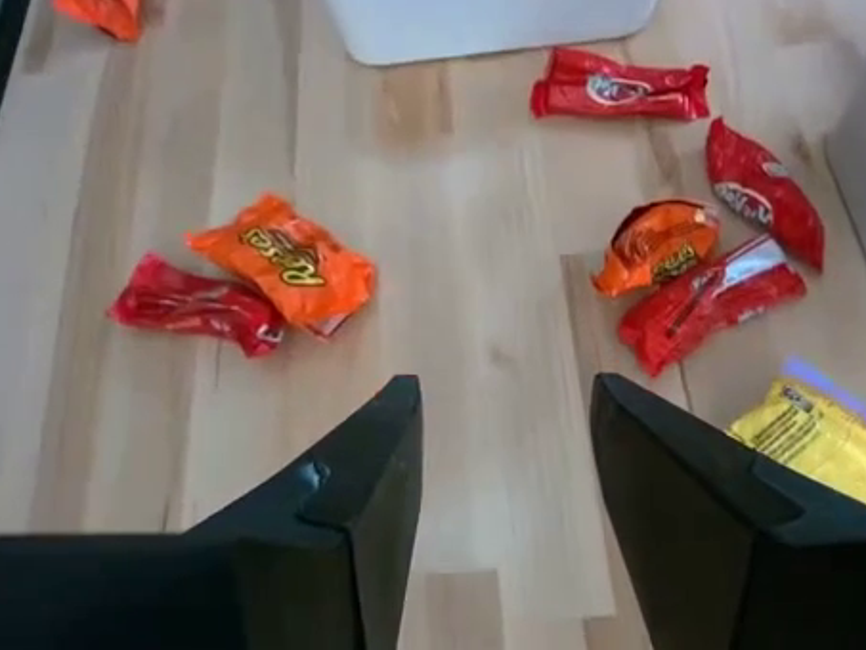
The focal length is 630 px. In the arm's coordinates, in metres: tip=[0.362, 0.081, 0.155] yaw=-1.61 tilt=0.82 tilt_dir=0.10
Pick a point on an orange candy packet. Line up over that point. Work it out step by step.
Orange candy packet: at (268, 247)
Where the gripper would land: (549, 519)
Error right in the picture: about -0.122 m
Error up in the picture: about 0.117 m
Picture right, in the arm's axes = (cos(yaw), sin(yaw)) = (cos(-1.61), sin(-1.61)) = (-0.039, -0.999)
Picture up, in the arm's axes = (-sin(yaw), cos(yaw)) = (0.999, -0.039)
Move = error right * picture right + error up * picture up = -0.122 * (-0.039, -0.999) + 0.117 * (0.999, -0.039) = (0.122, 0.117) m
New position = tip + move = (0.362, 0.081) + (0.122, 0.117) = (0.484, 0.198) m
Distance to move = sqrt(0.122^2 + 0.117^2) = 0.169 m
Already lined up (within 0.02 m)? 0.169 >= 0.02, so no
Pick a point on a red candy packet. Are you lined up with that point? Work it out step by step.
Red candy packet: at (757, 188)
Where the gripper would land: (549, 519)
Error right in the picture: about 0.102 m
Error up in the picture: about 0.138 m
Picture right, in the arm's axes = (cos(yaw), sin(yaw)) = (cos(-1.61), sin(-1.61)) = (-0.039, -0.999)
Picture up, in the arm's axes = (-sin(yaw), cos(yaw)) = (0.999, -0.039)
Move = error right * picture right + error up * picture up = 0.102 * (-0.039, -0.999) + 0.138 * (0.999, -0.039) = (0.134, -0.107) m
New position = tip + move = (0.362, 0.081) + (0.134, -0.107) = (0.496, -0.026) m
Distance to move = sqrt(0.134^2 + (-0.107)^2) = 0.171 m
Lined up (within 0.02 m)? 0.171 >= 0.02, so no
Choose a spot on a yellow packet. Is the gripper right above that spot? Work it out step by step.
Yellow packet: at (817, 431)
Where the gripper would land: (549, 519)
Error right in the picture: about 0.103 m
Error up in the picture: about 0.028 m
Picture right, in the arm's axes = (cos(yaw), sin(yaw)) = (cos(-1.61), sin(-1.61)) = (-0.039, -0.999)
Picture up, in the arm's axes = (-sin(yaw), cos(yaw)) = (0.999, -0.039)
Move = error right * picture right + error up * picture up = 0.103 * (-0.039, -0.999) + 0.028 * (0.999, -0.039) = (0.024, -0.104) m
New position = tip + move = (0.362, 0.081) + (0.024, -0.104) = (0.386, -0.023) m
Distance to move = sqrt(0.024^2 + (-0.104)^2) = 0.107 m
Lined up (within 0.02 m)? 0.107 >= 0.02, so no
